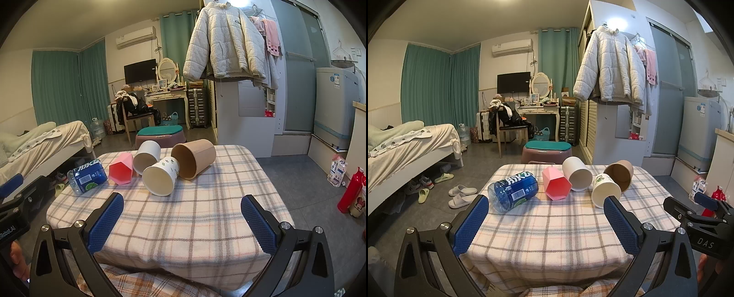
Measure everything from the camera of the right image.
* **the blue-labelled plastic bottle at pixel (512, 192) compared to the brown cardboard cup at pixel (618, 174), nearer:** blue-labelled plastic bottle
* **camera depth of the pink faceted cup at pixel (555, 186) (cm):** 33.8
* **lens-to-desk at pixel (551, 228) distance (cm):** 26.0
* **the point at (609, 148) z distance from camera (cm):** 133.0
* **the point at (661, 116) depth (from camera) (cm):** 116.6
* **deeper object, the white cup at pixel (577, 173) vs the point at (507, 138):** point at (507, 138)
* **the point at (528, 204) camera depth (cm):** 33.3
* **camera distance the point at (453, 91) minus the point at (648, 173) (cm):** 243.7
